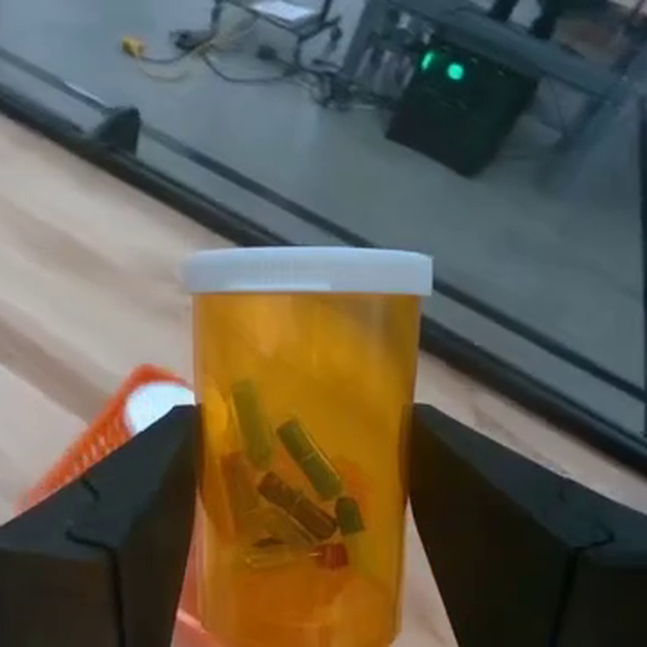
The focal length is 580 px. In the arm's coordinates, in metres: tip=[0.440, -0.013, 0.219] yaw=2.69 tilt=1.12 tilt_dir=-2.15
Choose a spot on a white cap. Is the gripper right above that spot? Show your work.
White cap: pixel (354, 270)
Going straight down, the gripper lands at: (303, 425)
Gap right in the picture ≈ -0.004 m
Gap up in the picture ≈ 0.005 m
Picture right, in the arm's axes = (cos(yaw), sin(yaw)) = (cos(2.69), sin(2.69)) = (-0.900, 0.436)
Picture up, in the arm's axes = (-sin(yaw), cos(yaw)) = (-0.436, -0.900)
Move = gap right * picture right + gap up * picture up = -0.004 * (-0.900, 0.436) + 0.005 * (-0.436, -0.900) = (0.001, -0.006) m
Target = tip + move = (0.440, -0.013) + (0.001, -0.006) = (0.441, -0.019) m
Distance to move = sqrt(0.001^2 + (-0.006)^2) = 0.006 m
Lined up (within 0.02 m)? 0.006 < 0.02, so yes
